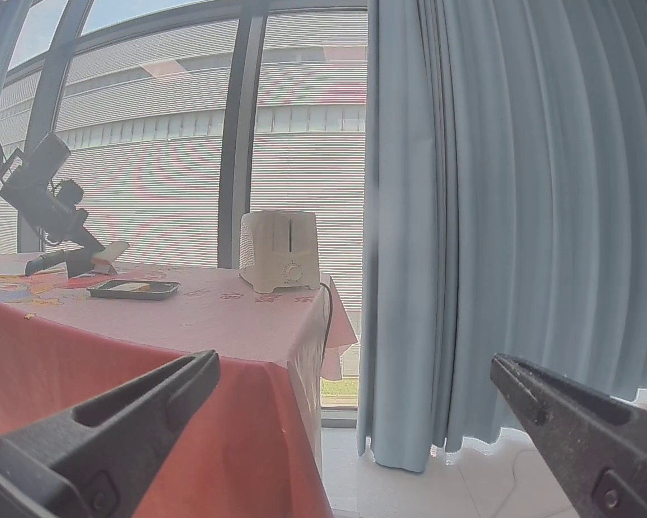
Need depth of the blue curtain located at x=537, y=166 from the camera. Give it in inches. Format: JSON
Answer: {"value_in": 34.4}
What's the 3D distance pixel x=239, y=51 to the blue curtain located at x=537, y=166 in inches? Format: JSON
Answer: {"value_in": 52.7}
Of pixel x=375, y=444 and pixel x=133, y=9, is the latter farther from the camera? Format: JSON
Answer: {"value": true}
What's the z-distance of pixel x=239, y=51 from the camera in inches? Format: JSON
Answer: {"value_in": 42.6}
Which is nearer to us in this shot, pixel x=106, y=115 or pixel x=613, y=142? Format: JSON
Answer: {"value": "pixel x=613, y=142"}
How far into the scene is pixel x=599, y=122, counting from the camera in inches? Format: JSON
Answer: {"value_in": 31.5}
does pixel x=352, y=242 sit further than 90 inches away from the lens
Format: JSON
Answer: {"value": false}
